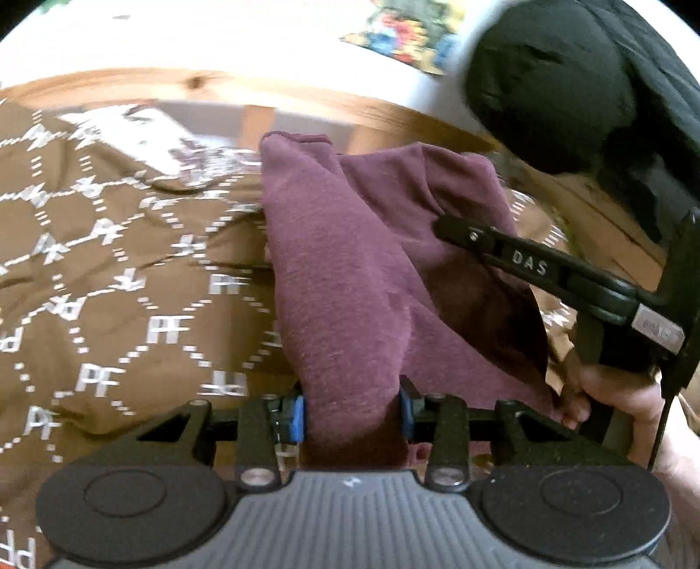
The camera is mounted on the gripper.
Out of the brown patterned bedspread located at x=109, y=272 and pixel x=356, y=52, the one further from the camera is pixel x=356, y=52.
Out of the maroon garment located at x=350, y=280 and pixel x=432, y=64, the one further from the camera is pixel x=432, y=64.
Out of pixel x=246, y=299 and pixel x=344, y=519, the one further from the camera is pixel x=246, y=299.
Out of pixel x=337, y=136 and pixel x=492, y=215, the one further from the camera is pixel x=337, y=136.
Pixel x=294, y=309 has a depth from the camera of 141 mm.
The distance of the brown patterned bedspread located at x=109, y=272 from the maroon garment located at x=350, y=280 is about 250 mm.
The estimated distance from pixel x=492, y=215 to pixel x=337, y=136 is 398 mm.
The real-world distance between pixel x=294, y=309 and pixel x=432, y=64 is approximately 622 mm.
